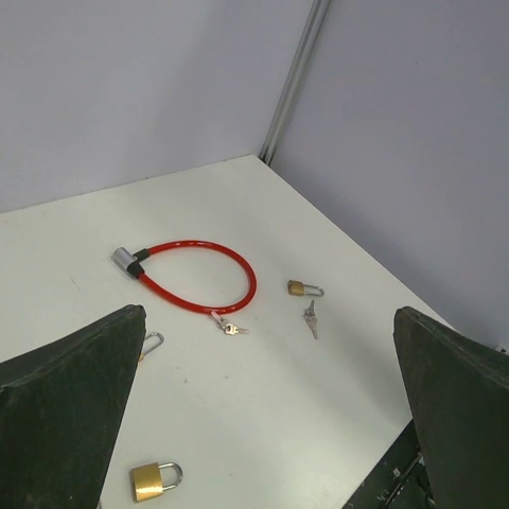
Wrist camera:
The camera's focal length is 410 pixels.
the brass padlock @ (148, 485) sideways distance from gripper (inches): 5.8 to the left
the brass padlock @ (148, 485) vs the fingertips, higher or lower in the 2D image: lower
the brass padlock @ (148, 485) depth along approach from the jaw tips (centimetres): 2.4
